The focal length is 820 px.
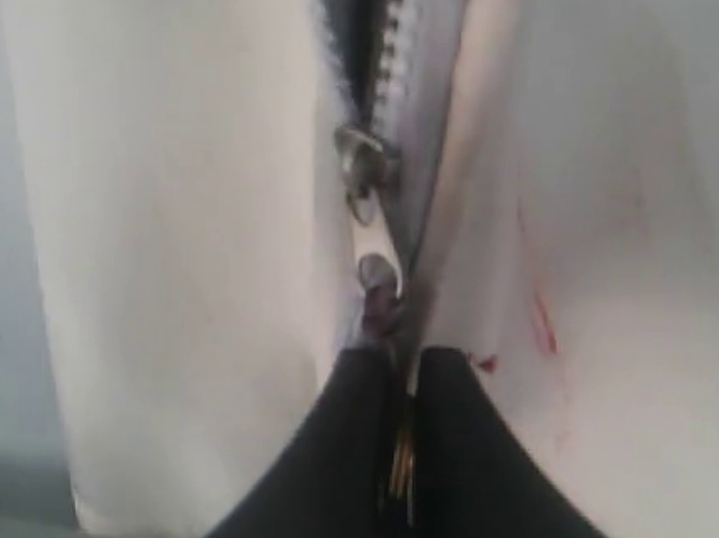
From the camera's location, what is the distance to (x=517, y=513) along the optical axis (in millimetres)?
78

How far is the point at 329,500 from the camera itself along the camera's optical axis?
81 mm

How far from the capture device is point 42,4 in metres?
0.17

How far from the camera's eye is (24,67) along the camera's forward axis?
0.592 ft

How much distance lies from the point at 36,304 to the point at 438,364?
126 mm

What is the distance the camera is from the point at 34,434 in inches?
8.15

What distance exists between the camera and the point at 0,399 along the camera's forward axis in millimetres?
203

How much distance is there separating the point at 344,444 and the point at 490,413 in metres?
0.02

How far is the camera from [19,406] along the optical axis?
0.20 m

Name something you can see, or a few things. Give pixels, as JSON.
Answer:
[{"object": "slider", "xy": [364, 161]}]

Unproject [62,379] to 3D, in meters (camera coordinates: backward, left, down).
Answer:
(-0.204, 0.070, 0.026)

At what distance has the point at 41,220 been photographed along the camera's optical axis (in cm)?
19.2

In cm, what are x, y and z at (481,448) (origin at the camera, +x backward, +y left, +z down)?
(-9.0, -1.3, 1.9)
